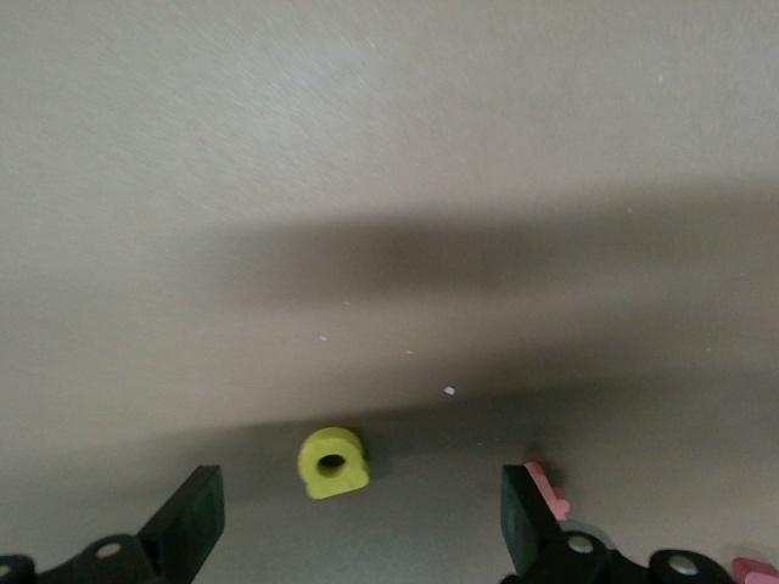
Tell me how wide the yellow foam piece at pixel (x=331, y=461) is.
0.026 m
